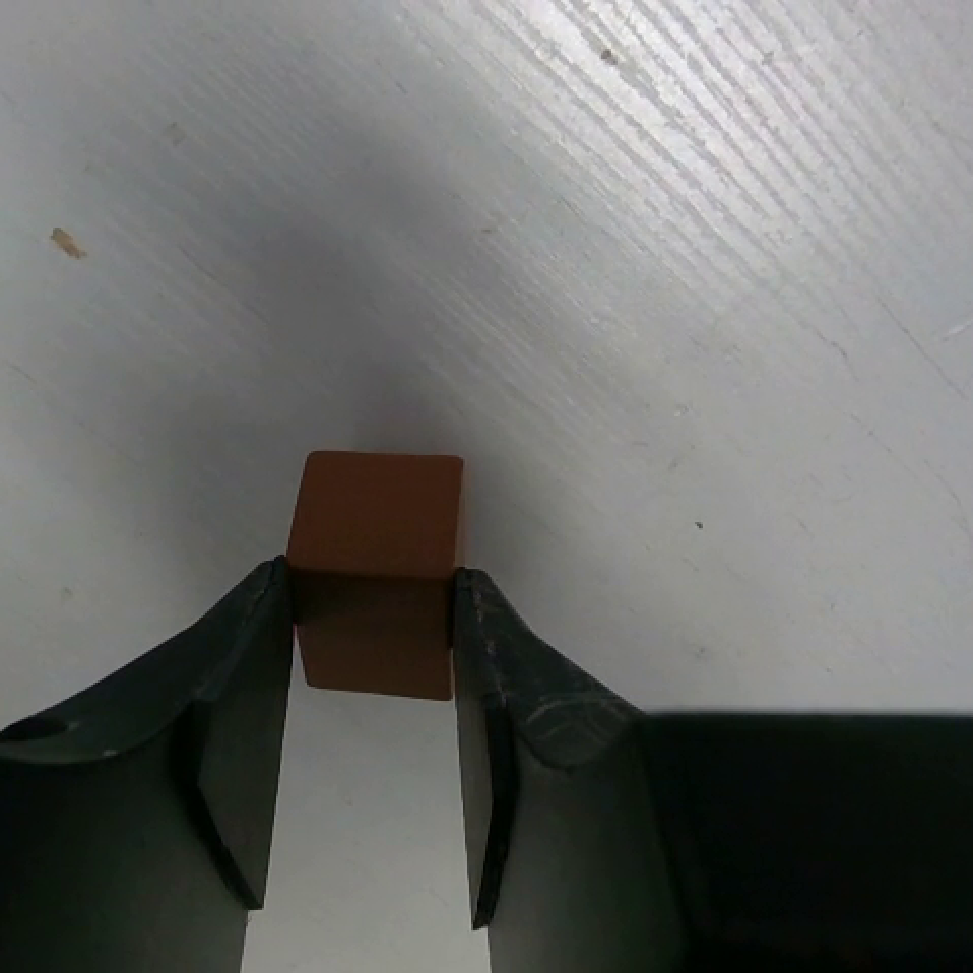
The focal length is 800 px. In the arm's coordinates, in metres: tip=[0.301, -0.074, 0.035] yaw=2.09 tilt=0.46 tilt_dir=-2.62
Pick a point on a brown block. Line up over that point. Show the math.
Brown block: pixel (374, 547)
Where the gripper would land: (374, 584)
Offset right in the image ≈ 0.001 m
Offset up in the image ≈ 0.012 m
Image right, in the arm's axes = (cos(yaw), sin(yaw)) = (cos(2.09), sin(2.09)) = (-0.496, 0.868)
Image up, in the arm's axes = (-sin(yaw), cos(yaw)) = (-0.868, -0.496)
Move = offset right × image right + offset up × image up = 0.001 × (-0.496, 0.868) + 0.012 × (-0.868, -0.496) = (-0.011, -0.005) m
Target = tip + move = (0.301, -0.074) + (-0.011, -0.005) = (0.290, -0.079) m
Length of the move = √((-0.011)² + (-0.005)²) = 0.012 m
Lined up before moving (within 0.02 m)? 0.012 < 0.02, so yes
